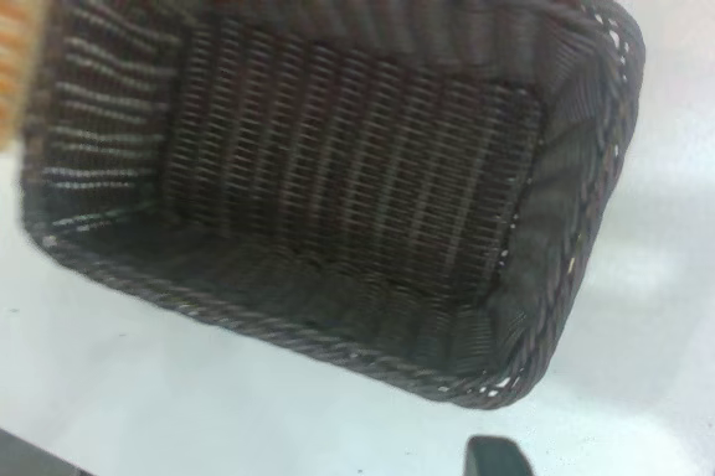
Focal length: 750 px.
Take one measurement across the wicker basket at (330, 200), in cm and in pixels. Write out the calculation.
Real size ≈ 28.1 cm
Edges: (21, 205), (606, 205)
Apparent size = 606 − 21 = 585 px
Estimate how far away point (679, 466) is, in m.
0.419
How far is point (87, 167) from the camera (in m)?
0.422
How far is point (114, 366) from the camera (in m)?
0.534
